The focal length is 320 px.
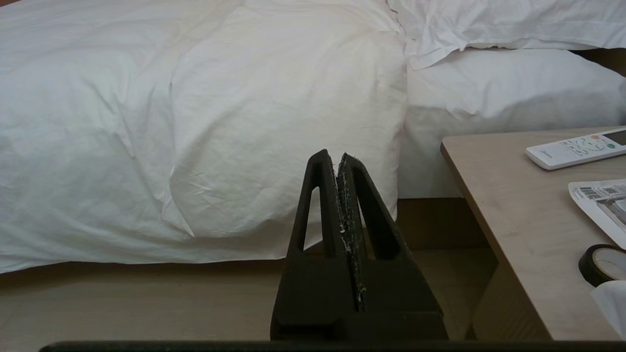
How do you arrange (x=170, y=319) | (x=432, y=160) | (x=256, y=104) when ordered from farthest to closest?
(x=170, y=319) > (x=432, y=160) > (x=256, y=104)

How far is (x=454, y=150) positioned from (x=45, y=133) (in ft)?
2.482

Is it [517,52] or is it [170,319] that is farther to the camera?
[170,319]

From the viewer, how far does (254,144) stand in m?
0.493

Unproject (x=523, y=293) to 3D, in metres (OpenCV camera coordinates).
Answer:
(0.219, 0.125, 0.335)

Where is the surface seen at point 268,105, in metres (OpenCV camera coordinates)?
(-0.072, -0.108, 0.491)

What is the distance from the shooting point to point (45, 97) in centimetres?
62.3

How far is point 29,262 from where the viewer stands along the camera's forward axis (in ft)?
2.455

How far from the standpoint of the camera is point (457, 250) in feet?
3.166

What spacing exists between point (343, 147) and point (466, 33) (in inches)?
14.19

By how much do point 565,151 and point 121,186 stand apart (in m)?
0.785

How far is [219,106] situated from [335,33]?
24.2 cm

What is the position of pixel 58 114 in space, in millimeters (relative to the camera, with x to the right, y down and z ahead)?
(-499, -118, 615)

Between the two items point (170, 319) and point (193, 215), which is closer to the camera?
point (193, 215)

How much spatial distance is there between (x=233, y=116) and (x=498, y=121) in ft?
1.497

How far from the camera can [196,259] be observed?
724mm

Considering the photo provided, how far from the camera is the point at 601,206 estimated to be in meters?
0.395

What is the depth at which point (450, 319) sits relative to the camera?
0.812m

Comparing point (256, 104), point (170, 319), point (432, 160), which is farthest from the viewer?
point (170, 319)

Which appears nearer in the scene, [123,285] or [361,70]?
[361,70]

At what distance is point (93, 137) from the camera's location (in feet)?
1.997

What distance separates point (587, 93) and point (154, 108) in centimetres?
78.2

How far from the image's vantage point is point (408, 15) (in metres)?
0.779
